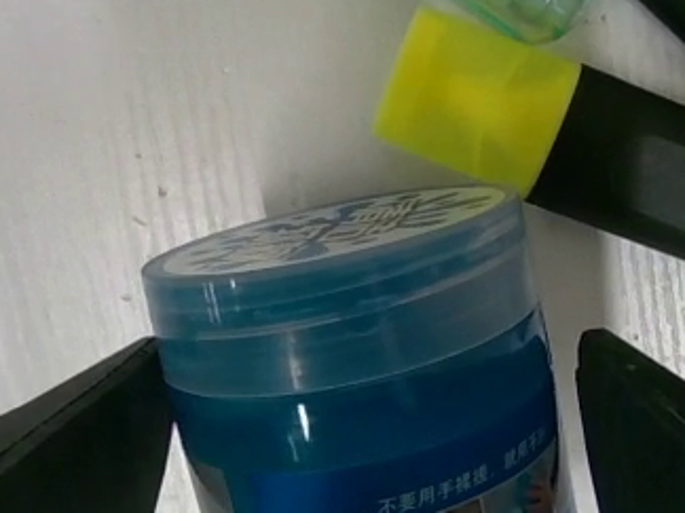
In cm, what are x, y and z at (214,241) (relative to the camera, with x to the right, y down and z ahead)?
(-2.3, -0.3, 15.5)

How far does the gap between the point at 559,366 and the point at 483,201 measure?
0.181ft

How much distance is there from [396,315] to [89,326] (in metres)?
0.10

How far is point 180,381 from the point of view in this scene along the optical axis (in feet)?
0.41

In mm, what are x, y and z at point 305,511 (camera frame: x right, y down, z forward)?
(-5, 35, 114)

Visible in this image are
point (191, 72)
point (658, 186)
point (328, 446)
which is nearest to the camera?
point (328, 446)

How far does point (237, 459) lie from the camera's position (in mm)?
118

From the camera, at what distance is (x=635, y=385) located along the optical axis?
0.11 meters

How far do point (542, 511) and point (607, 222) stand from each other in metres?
0.06

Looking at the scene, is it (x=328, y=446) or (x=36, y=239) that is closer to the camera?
(x=328, y=446)

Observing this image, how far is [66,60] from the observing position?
0.576ft

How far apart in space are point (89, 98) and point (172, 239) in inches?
1.33

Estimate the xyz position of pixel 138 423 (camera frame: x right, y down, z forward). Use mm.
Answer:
(-31, 25, 130)

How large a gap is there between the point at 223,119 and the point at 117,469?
0.08 m

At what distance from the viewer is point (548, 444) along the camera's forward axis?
12.4cm

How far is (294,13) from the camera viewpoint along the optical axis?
6.49 inches

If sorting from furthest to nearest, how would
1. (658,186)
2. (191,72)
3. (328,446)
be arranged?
(191,72) > (658,186) > (328,446)

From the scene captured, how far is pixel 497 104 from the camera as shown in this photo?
0.15 meters

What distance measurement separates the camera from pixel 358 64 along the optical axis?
165 millimetres

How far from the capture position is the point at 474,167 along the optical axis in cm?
15.2

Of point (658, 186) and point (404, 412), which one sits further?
point (658, 186)

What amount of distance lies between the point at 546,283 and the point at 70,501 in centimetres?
10.0

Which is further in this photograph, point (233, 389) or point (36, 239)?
point (36, 239)
